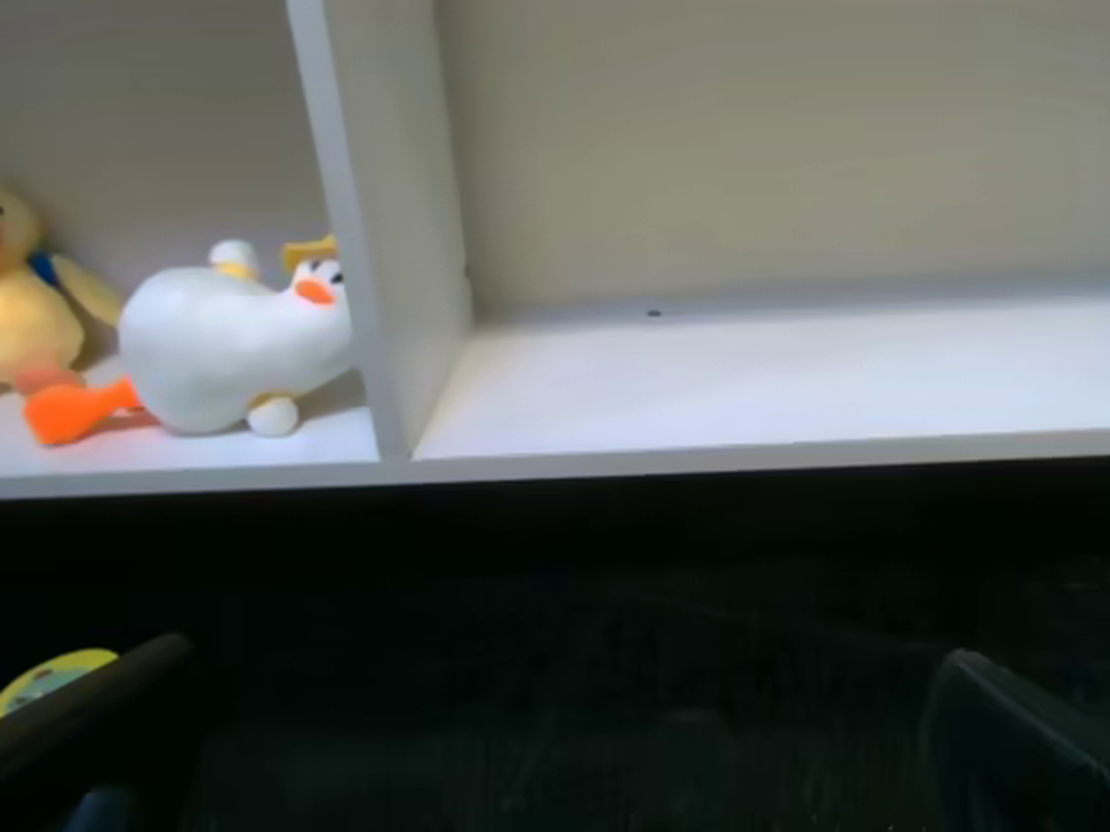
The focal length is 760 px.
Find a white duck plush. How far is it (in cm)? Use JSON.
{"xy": [234, 345], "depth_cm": 32.7}
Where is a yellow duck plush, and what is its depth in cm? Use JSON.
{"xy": [12, 331], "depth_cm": 40.6}
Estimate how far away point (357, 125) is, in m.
0.283
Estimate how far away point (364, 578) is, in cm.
39.4
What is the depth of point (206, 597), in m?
0.391
